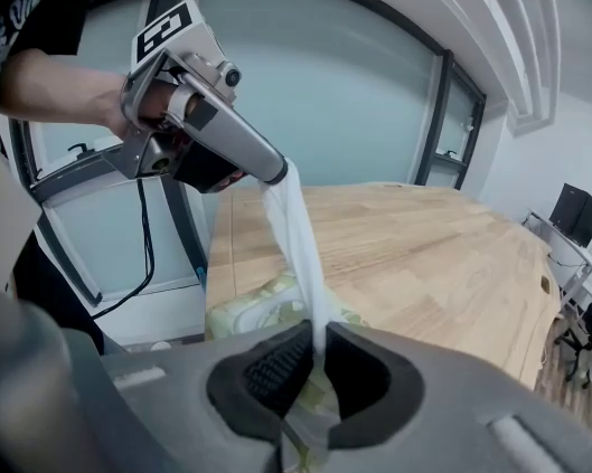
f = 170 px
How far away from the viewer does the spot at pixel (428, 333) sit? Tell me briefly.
14.6cm from the camera.

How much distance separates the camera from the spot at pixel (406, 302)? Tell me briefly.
It's 18.7cm away.

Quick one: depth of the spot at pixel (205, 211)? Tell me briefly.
Its depth is about 84.3cm.

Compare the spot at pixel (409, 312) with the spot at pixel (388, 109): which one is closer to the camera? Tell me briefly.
The spot at pixel (409, 312) sits closer.

